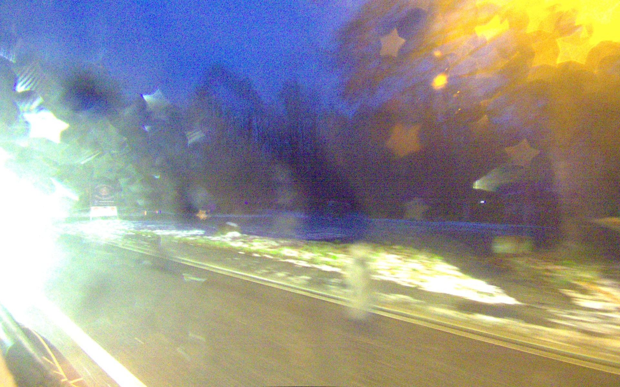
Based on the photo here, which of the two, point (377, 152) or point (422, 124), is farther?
point (377, 152)

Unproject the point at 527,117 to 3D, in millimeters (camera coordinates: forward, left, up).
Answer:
(12635, -8715, 2855)

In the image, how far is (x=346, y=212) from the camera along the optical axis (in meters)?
39.4

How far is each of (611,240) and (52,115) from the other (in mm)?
43758

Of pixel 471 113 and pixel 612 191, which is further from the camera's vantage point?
pixel 471 113

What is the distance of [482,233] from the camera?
61.5ft

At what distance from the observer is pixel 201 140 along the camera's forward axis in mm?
63113

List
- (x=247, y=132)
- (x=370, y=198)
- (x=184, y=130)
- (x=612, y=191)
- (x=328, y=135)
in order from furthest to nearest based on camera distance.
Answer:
(x=184, y=130) > (x=247, y=132) > (x=328, y=135) > (x=370, y=198) > (x=612, y=191)

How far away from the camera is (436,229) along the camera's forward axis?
20.1m

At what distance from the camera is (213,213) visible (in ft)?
124

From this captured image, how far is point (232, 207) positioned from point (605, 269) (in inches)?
1408

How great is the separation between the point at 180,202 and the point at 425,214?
31.2 meters

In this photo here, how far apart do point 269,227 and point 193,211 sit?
2388 centimetres

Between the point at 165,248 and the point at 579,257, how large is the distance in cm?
1110

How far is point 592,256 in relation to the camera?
7530 mm

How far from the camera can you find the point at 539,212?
99.8 feet

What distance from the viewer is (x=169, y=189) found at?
49.1 meters

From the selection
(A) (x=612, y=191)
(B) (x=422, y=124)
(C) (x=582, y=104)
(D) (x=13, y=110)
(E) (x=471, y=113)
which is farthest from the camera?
(D) (x=13, y=110)

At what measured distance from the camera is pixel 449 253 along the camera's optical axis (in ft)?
32.5

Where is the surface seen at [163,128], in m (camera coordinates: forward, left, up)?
(68.45, 30.03, 13.28)

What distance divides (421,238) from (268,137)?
156 ft

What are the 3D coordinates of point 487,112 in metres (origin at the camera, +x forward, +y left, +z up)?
(11.10, -6.28, 2.67)

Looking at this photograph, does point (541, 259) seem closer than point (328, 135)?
Yes
